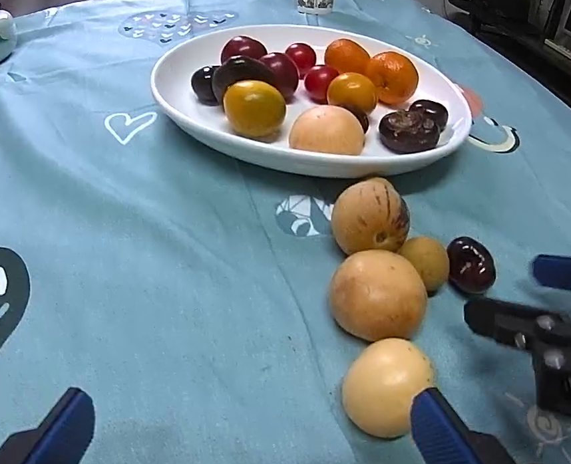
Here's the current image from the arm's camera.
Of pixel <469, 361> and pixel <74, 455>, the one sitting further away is pixel <469, 361>.
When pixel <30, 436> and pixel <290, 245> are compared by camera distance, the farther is pixel <290, 245>.
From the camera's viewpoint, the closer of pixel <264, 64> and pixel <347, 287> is pixel <347, 287>.
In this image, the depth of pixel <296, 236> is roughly 22.8 cm.
